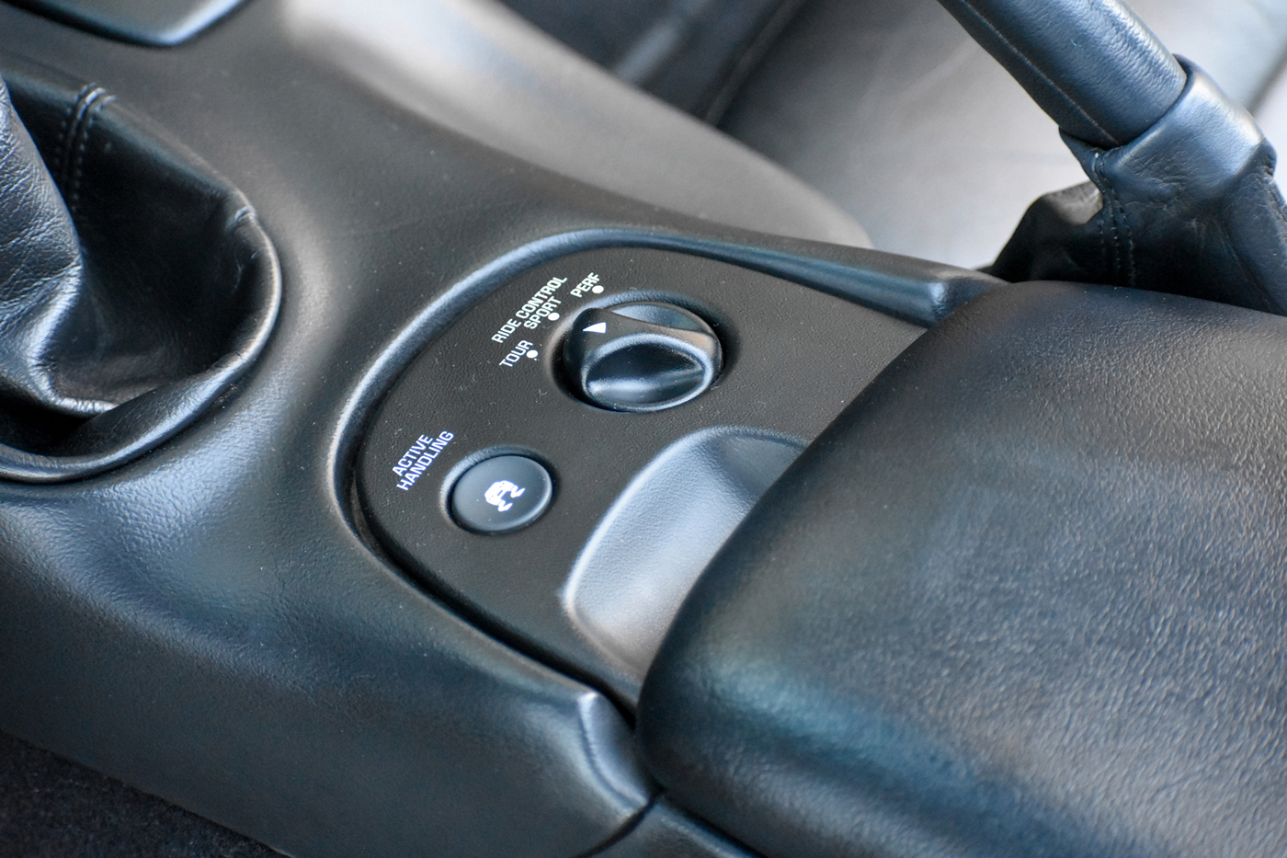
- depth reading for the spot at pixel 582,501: 39.4 cm
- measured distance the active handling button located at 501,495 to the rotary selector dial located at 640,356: 4.8 cm
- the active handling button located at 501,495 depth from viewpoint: 39.6 cm
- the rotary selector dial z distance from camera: 41.9 cm
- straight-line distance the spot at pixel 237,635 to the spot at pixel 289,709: 1.9 cm
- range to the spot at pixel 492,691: 37.2 cm
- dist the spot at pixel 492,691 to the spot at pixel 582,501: 4.6 cm
